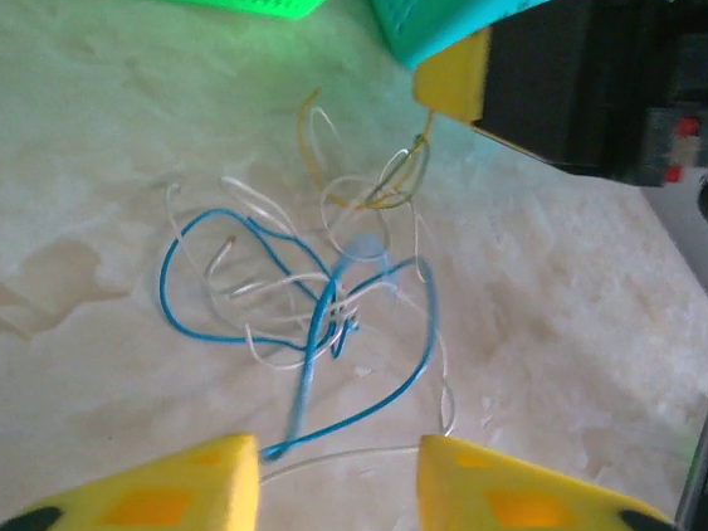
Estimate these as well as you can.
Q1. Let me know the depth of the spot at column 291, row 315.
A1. 212 millimetres

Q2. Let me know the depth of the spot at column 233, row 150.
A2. 231 millimetres

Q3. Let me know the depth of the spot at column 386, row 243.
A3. 268 millimetres

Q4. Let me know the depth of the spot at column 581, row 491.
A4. 70 millimetres

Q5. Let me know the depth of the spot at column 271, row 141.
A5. 248 millimetres

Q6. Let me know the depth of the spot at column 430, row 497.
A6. 85 millimetres

